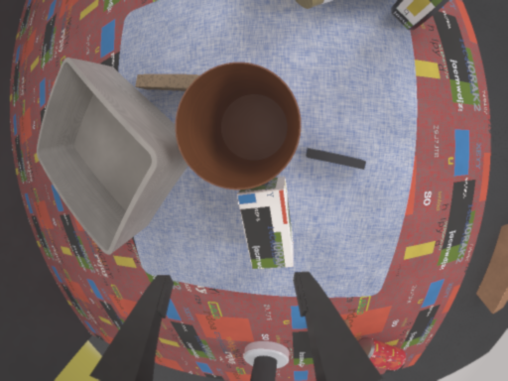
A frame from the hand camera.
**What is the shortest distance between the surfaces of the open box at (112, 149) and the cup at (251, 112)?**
Around 2.5 centimetres.

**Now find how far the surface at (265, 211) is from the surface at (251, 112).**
Around 10.8 centimetres.

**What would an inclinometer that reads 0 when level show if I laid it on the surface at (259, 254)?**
Around 0°.

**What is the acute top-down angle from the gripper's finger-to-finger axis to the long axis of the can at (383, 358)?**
Around 35°.

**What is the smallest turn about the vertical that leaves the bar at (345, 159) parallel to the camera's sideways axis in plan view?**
Around 8°.

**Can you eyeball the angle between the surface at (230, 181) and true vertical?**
Around 2°.

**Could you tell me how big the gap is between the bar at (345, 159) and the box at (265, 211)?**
Around 3.3 centimetres.

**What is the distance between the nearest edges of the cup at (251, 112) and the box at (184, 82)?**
Around 2.1 centimetres.

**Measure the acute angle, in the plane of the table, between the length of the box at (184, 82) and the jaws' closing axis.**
Around 13°.

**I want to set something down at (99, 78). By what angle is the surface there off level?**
Around 90°.

